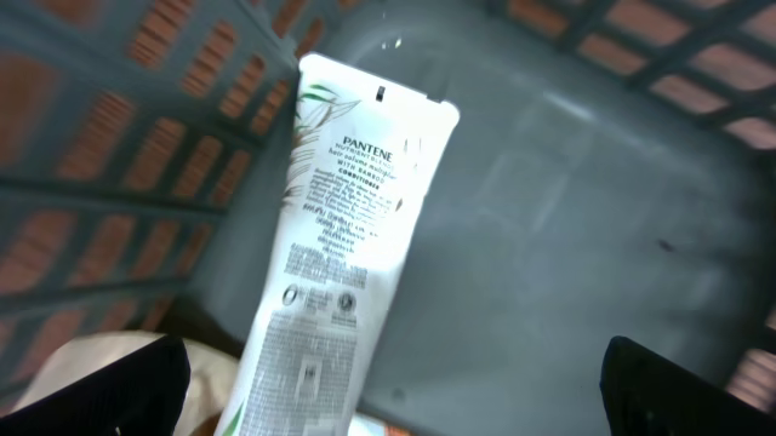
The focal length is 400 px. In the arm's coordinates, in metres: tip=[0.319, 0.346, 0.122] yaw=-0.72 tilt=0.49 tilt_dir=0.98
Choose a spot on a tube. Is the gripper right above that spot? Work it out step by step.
Tube: pixel (372, 131)
Where the gripper would land: (402, 291)
Offset right in the picture ≈ -0.012 m
Offset up in the picture ≈ 0.072 m
Picture right, in the arm's axes = (cos(yaw), sin(yaw)) = (cos(-0.72), sin(-0.72)) = (0.752, -0.659)
Picture up, in the arm's axes = (-sin(yaw), cos(yaw)) = (0.659, 0.752)
Move = offset right · picture right + offset up · picture up = -0.012 · (0.752, -0.659) + 0.072 · (0.659, 0.752) = (0.038, 0.062) m
Target = tip + move = (0.319, 0.346) + (0.038, 0.062) = (0.357, 0.408) m
Length of the move = √(0.038² + 0.062²) = 0.073 m
Lined up (within 0.02 m)? 0.073 ≥ 0.02, so no
